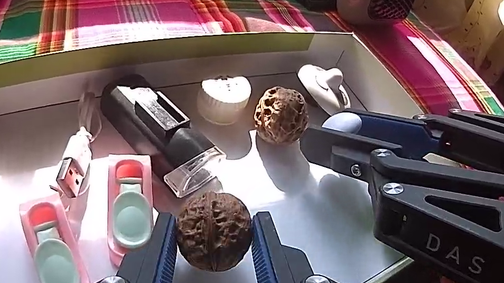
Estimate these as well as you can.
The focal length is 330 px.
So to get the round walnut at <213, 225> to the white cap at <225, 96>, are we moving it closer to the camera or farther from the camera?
farther
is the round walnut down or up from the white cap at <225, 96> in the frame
down
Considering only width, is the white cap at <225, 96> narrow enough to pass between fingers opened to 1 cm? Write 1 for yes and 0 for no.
0
